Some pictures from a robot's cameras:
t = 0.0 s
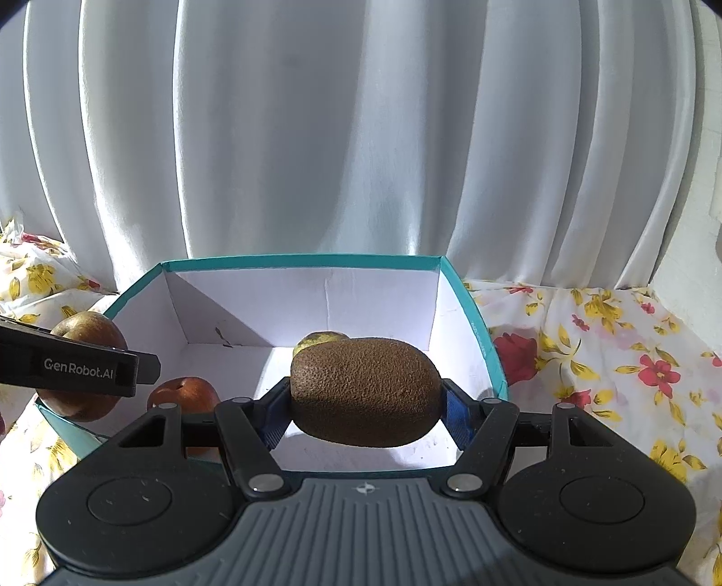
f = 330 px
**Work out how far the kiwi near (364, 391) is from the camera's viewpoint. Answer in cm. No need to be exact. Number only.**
11

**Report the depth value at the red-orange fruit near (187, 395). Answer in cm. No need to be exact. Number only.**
22

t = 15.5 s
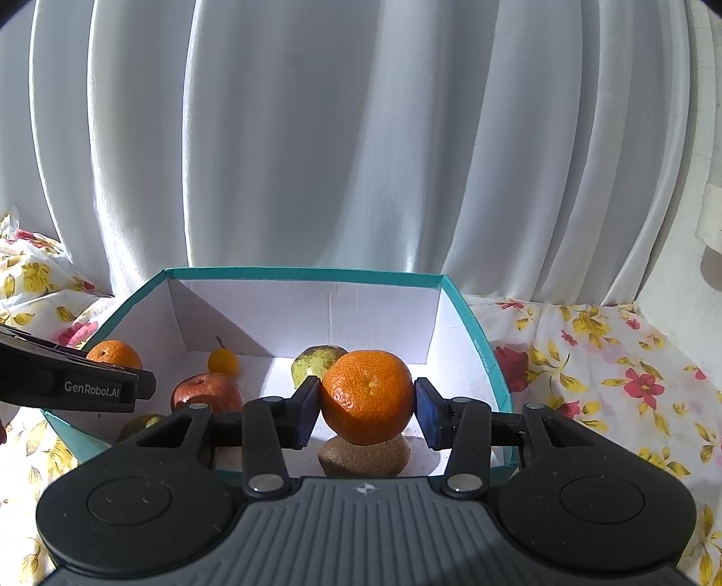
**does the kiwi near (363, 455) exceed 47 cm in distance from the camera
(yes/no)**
no

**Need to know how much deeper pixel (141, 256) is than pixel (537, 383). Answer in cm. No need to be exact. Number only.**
7

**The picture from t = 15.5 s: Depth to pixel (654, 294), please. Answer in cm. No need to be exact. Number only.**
42

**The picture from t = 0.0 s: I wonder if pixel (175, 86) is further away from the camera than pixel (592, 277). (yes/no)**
no

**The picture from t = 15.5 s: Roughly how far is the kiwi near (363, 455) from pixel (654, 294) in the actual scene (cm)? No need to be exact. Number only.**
55

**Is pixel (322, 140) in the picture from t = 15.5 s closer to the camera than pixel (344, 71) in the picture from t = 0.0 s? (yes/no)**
no

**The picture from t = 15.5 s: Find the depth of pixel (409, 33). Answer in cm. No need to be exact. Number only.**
27

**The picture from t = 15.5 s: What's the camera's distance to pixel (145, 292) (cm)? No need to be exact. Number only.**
27

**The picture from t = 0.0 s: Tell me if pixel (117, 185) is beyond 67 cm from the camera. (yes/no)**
no

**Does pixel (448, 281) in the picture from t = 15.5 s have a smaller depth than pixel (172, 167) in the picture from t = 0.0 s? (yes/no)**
yes

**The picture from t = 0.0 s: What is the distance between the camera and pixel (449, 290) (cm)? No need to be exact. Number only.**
27

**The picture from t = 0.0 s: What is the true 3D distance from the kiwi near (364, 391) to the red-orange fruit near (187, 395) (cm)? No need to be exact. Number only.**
17

